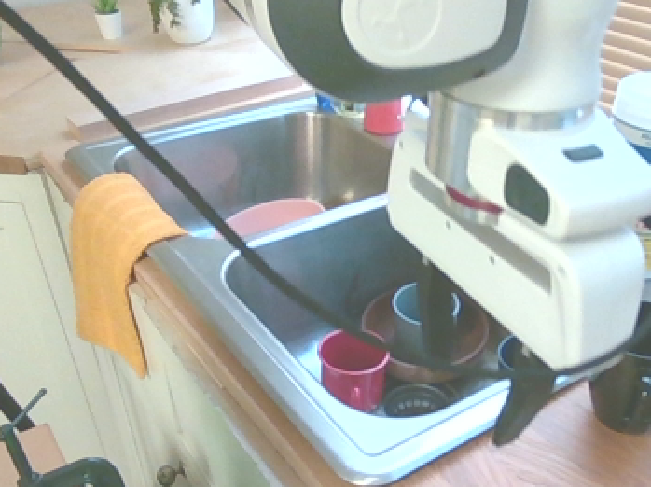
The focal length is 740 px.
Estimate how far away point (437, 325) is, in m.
0.503
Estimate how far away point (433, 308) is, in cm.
49.8
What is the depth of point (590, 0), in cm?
32.0
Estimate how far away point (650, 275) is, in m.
0.357
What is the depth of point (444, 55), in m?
0.297
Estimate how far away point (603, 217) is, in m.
0.331
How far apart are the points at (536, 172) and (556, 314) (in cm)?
7.4
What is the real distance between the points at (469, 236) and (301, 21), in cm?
17.6
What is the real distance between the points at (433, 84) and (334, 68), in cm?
4.2
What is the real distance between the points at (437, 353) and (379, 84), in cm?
25.3
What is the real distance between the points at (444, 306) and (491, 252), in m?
0.094
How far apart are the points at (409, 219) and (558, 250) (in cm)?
15.7
